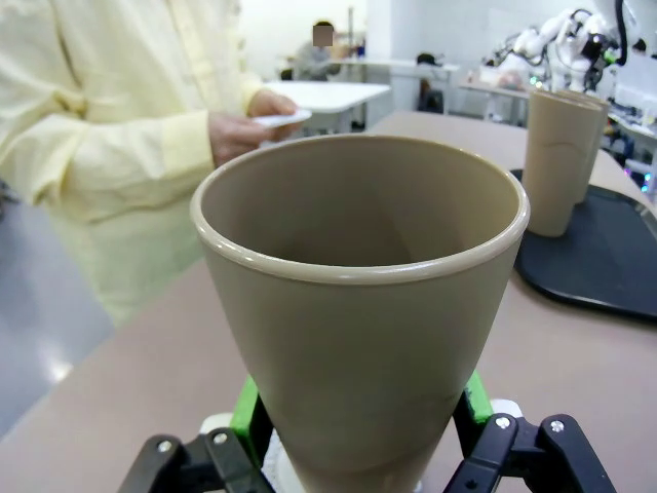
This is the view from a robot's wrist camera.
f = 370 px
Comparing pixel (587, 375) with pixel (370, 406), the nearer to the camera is pixel (370, 406).
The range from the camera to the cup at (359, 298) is 59 mm.
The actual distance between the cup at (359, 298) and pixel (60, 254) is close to 2336 mm.
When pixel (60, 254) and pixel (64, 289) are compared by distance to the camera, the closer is pixel (64, 289).
